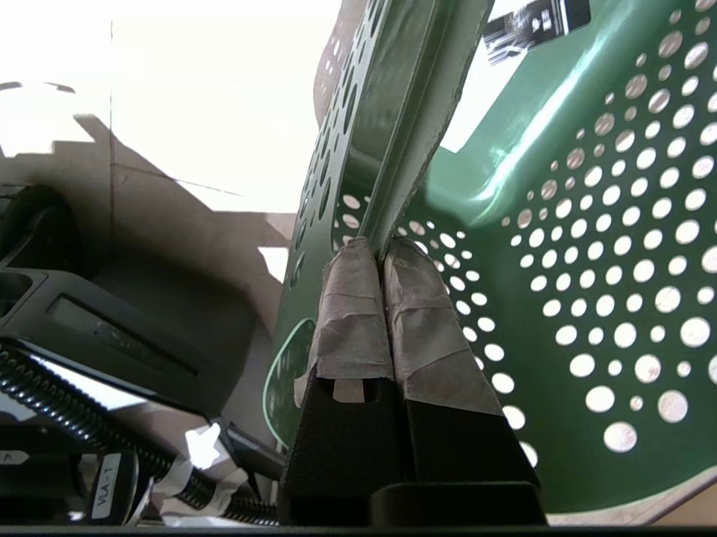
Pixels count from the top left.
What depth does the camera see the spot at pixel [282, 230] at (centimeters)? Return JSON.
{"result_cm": 57.6}
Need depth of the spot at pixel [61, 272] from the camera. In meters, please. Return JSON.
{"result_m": 0.383}
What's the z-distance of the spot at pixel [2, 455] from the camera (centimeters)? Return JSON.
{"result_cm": 42.1}
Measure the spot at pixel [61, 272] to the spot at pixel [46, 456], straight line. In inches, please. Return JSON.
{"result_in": 7.2}
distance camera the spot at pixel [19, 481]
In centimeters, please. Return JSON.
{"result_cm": 47.7}
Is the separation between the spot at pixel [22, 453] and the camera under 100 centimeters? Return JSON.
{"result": true}
